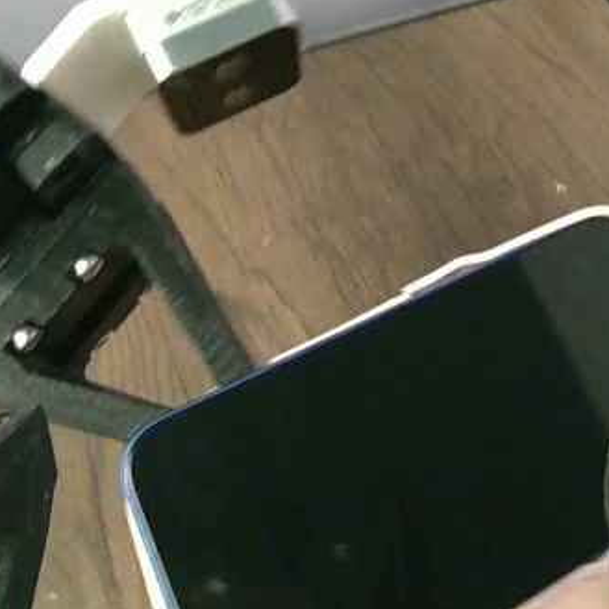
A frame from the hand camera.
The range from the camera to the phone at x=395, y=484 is 162 millimeters.
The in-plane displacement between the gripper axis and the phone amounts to 12 millimeters right and 55 millimeters down.
